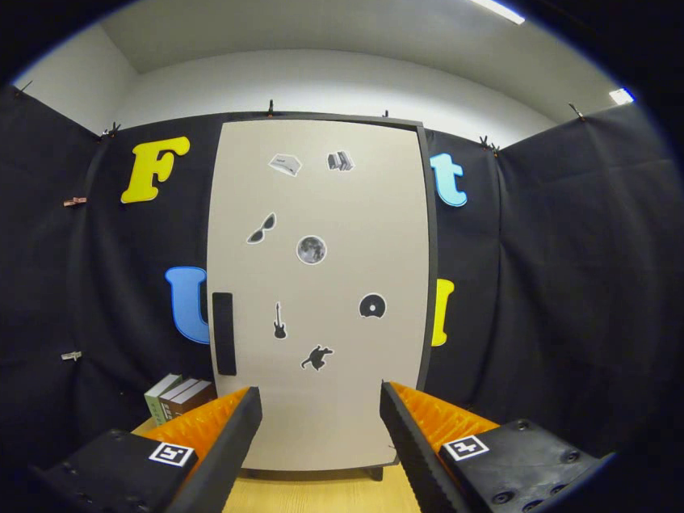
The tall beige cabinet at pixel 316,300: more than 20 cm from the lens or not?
yes
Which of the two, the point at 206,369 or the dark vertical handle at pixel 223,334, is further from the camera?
point at 206,369
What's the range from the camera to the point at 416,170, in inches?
16.1
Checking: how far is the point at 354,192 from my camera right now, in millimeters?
379
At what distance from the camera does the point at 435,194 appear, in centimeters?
105.5
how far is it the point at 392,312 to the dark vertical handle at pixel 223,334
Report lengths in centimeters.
24.6
